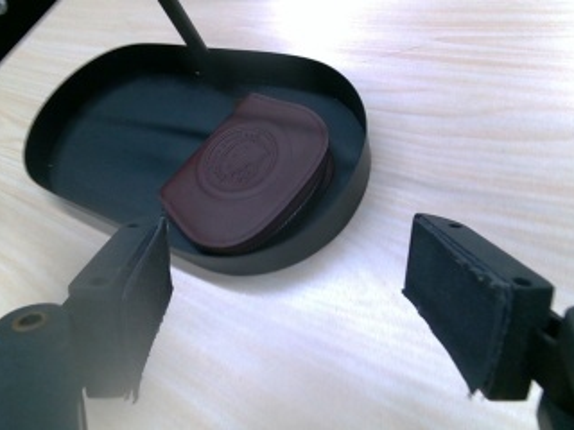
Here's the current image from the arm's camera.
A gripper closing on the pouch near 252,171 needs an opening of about 10.8 cm.
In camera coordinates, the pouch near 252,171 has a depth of 23.2 cm.
